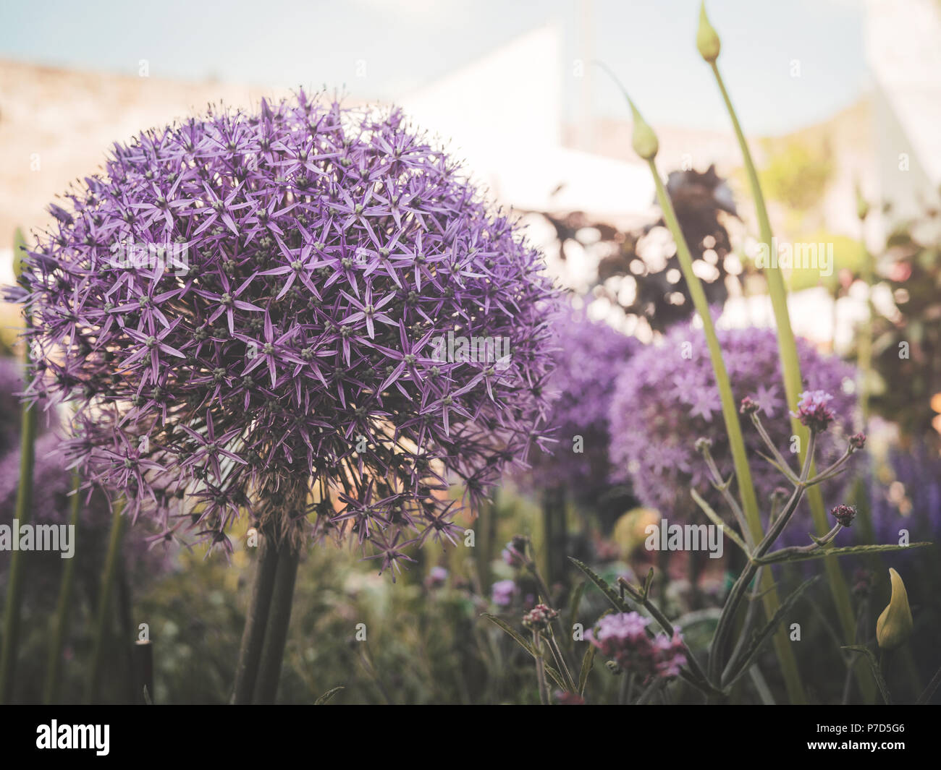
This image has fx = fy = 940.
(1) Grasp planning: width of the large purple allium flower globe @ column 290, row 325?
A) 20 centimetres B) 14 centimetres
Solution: B
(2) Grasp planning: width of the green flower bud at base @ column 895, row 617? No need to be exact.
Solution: 1 centimetre
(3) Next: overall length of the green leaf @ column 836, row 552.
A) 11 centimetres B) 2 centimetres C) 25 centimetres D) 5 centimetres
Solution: D
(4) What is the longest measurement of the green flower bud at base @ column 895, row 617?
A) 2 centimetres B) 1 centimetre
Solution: A
